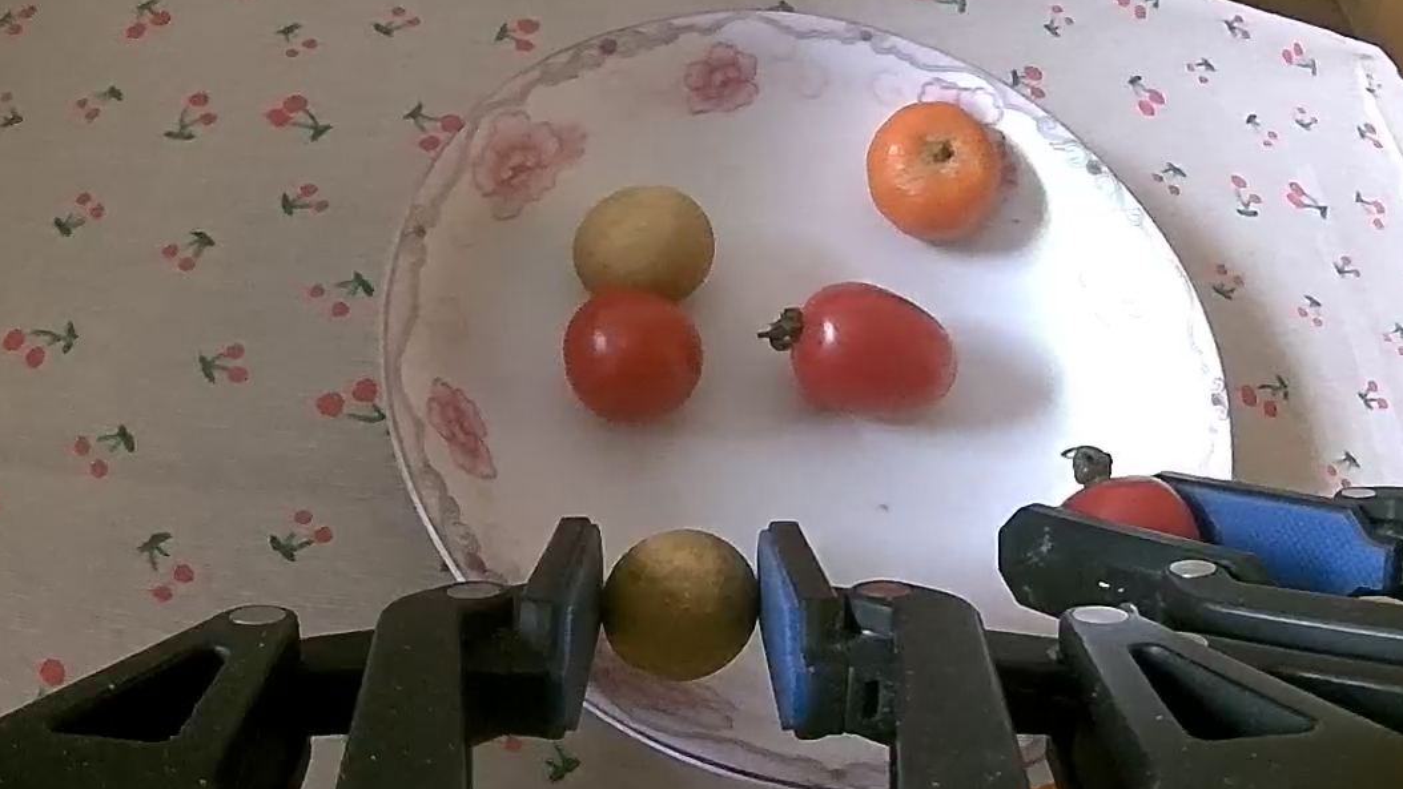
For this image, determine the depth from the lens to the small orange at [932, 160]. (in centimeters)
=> The small orange at [932, 160] lies at roughly 23.2 centimeters from the camera.
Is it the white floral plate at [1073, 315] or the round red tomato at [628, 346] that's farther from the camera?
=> Depth comparison of the white floral plate at [1073, 315] and the round red tomato at [628, 346]: the farther is the white floral plate.
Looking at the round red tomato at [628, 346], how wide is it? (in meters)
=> The real width of the round red tomato at [628, 346] is roughly 0.028 meters.
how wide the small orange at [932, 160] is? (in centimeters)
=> A gripper closing on the small orange at [932, 160] needs an opening of about 3.3 centimeters.
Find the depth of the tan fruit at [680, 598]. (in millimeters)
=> Seen from the camera, the tan fruit at [680, 598] lies at a depth of 136 millimeters.
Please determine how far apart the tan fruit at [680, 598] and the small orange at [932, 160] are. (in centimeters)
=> Measured in 3D, the distance from the tan fruit at [680, 598] to the small orange at [932, 160] is 13.7 centimeters.
